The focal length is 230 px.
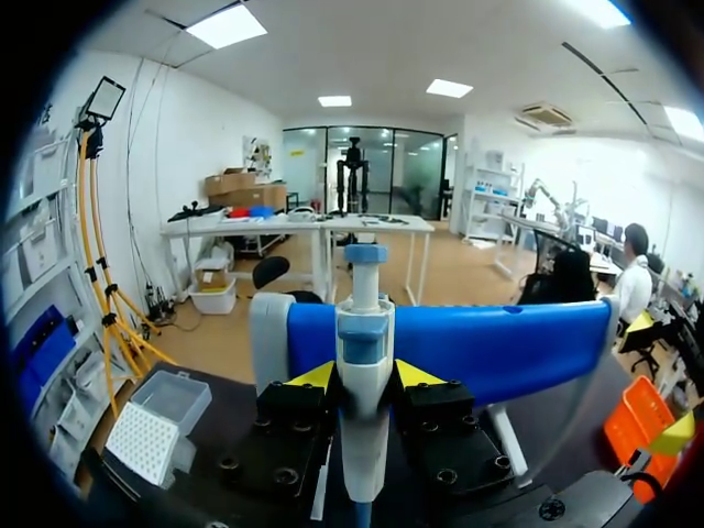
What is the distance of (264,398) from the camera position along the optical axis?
0.07 metres

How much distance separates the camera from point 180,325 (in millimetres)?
1537

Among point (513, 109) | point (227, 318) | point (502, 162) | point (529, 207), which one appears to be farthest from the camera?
point (502, 162)

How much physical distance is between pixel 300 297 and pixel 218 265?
1.39m

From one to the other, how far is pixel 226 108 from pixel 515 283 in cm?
471.2

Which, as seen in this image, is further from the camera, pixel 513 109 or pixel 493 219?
pixel 493 219

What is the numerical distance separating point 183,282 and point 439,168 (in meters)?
5.65

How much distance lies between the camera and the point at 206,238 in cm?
250.1

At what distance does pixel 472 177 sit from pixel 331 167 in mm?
3218

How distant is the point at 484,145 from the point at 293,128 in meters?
4.35

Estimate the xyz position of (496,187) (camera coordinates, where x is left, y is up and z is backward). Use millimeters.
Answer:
(-2582, 1696, -3766)

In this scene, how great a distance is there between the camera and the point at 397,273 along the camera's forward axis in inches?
105.12

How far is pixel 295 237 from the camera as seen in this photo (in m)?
3.83

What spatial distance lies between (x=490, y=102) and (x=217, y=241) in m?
4.52

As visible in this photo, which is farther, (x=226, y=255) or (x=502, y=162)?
(x=502, y=162)

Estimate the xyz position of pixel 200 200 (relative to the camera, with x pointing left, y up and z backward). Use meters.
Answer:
(2.083, 0.955, -2.359)

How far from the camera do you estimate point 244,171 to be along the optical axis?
10.734 ft

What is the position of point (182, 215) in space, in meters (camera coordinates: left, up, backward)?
(1.595, 0.530, -1.553)

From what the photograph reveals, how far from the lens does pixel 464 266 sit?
9.472 ft

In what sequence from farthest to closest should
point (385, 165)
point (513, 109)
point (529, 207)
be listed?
1. point (385, 165)
2. point (513, 109)
3. point (529, 207)

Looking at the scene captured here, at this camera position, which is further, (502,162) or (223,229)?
(502,162)

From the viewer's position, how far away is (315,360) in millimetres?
118

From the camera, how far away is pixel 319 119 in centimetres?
463.0
